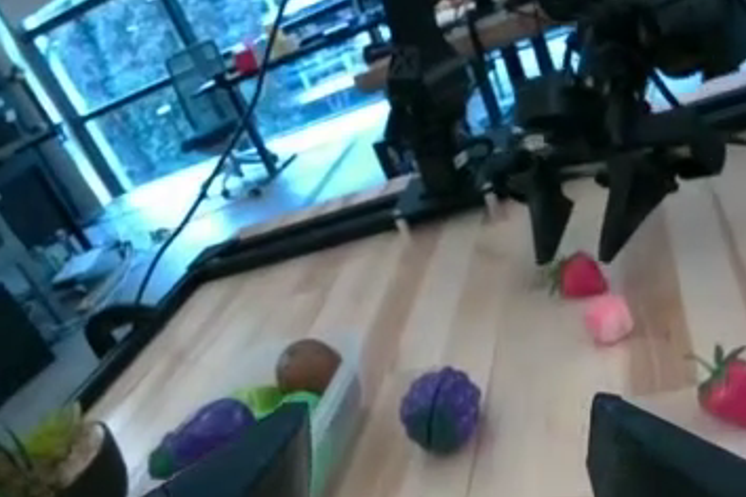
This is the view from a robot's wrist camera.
Should someone push the brown kiwi-like toy fruit at (306, 365) rightward, as the camera sees it, to bring it within the gripper's reach?
Options: no | yes
Answer:
yes
Suppose the brown kiwi-like toy fruit at (306, 365) and the ball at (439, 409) trade spots. Would the brown kiwi-like toy fruit at (306, 365) then be the one farther right in the image?
Options: no | yes
Answer:
yes
